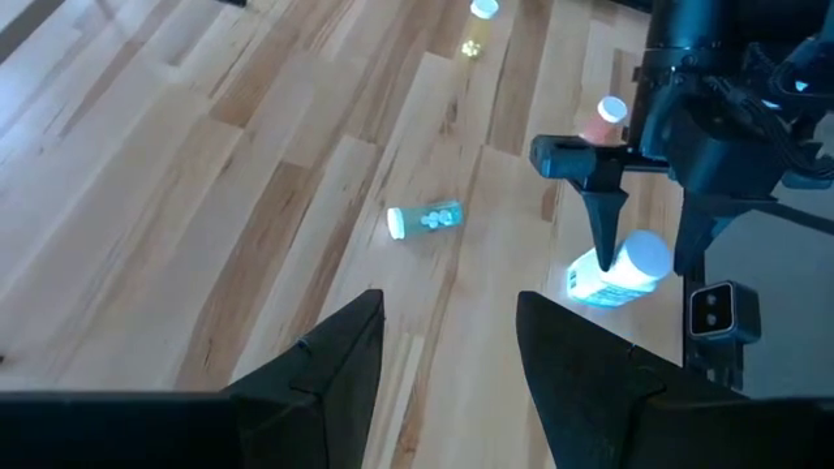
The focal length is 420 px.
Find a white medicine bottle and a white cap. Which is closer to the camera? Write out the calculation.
White medicine bottle: at (601, 288), depth ≈ 34.3 cm
White cap: at (613, 110), depth ≈ 40.2 cm
Depths: 34.3 < 40.2
Closer to the camera: white medicine bottle
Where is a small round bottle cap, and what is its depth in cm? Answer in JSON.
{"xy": [395, 214], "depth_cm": 36.8}
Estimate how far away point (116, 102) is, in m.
0.391
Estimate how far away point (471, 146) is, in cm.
43.4
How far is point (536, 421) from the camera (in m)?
0.341
